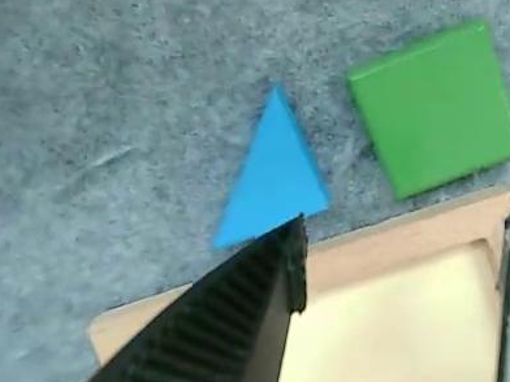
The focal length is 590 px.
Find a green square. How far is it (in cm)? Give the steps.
Position in the image: (432, 100)
Endpoints: (371, 135), (503, 84)
Span in the image = sqrt((503 - 371)**2 + (135 - 84)**2) = 142 px
True span ~ 3.4 cm
Distance from the camera = focal length * true span / span in the image = 590 * 3.4 / 142 = 14.1 cm
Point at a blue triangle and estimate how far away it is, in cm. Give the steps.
Position in the image: (279, 187)
Endpoints: (243, 165), (327, 197)
Span in the image = sqrt((327 - 243)**2 + (197 - 165)**2) = 90 px
True span ~ 2.3 cm
Distance from the camera = focal length * true span / span in the image = 590 * 2.3 / 90 = 15.1 cm
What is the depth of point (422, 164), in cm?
14.8
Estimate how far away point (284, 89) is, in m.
0.154
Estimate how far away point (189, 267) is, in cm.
16.7
